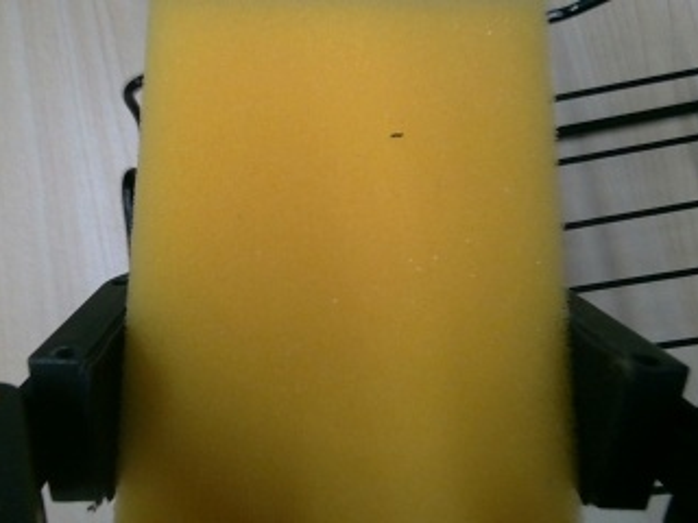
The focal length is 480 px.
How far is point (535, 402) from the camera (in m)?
0.063
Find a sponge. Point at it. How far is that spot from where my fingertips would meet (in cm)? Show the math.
Where the fingertips would meet: pixel (318, 288), depth ≈ 11.2 cm
Sponge: pixel (343, 262), depth ≈ 6.2 cm
Ahead = object depth − fingertip depth = 6.2 − 11.2 = -5.0 cm
Right of the fingertips ≈ -0.1 cm
Down from the fingertips ≈ -0.6 cm
Straight-line distance = √(ahead² + right² + down²) = √((-5.0)² + (-0.1)² + (-0.6)²) = 5.0 cm
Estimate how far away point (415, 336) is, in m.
0.061
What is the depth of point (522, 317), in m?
0.063
